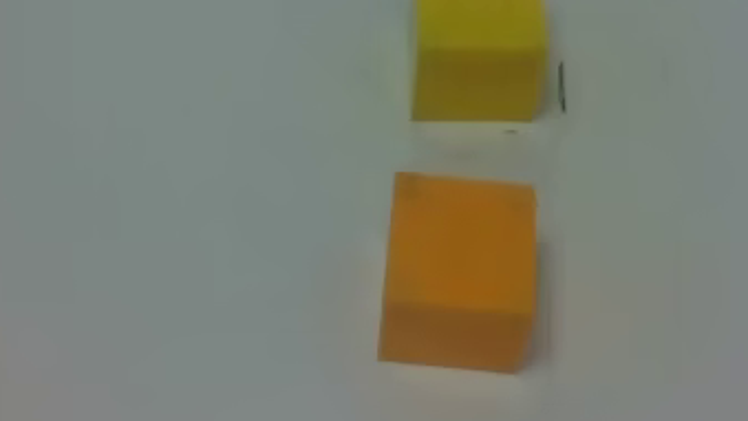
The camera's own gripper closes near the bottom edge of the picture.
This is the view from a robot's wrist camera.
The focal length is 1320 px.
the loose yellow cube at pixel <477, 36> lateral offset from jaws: 4 cm to the right.
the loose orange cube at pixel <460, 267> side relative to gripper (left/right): Right.
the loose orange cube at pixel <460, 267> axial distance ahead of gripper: 21 cm.
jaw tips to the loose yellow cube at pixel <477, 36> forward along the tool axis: 28 cm.
